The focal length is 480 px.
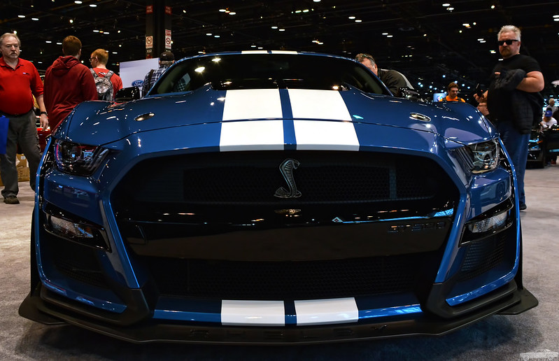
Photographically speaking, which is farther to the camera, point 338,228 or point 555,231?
point 555,231

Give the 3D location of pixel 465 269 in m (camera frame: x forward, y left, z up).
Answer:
(1.35, -0.53, -0.25)

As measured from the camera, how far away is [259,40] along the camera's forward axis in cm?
1777

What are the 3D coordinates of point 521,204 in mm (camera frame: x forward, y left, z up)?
(4012, -2041, -204)

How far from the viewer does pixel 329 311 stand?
1219 mm

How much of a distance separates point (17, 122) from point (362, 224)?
4193 mm

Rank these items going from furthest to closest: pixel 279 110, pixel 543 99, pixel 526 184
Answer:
pixel 526 184 > pixel 543 99 > pixel 279 110

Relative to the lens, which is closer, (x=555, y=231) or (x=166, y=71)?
(x=166, y=71)

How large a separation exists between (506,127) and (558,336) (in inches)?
99.7

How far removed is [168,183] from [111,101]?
2.93 feet

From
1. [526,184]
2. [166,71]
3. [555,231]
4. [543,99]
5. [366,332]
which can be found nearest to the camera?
[366,332]

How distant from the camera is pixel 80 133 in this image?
4.70ft

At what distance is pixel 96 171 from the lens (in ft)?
4.33

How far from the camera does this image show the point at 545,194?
204 inches

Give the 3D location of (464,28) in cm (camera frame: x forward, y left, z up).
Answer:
(1573, -611, 503)

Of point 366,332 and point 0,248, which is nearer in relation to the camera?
point 366,332

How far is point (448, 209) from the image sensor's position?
129cm

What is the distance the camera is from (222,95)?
1678 mm

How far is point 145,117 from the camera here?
1.45 meters

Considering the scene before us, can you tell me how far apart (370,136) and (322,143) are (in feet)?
0.49

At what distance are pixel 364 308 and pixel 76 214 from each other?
32.2 inches

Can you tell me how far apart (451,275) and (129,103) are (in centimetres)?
122

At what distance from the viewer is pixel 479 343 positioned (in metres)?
1.55
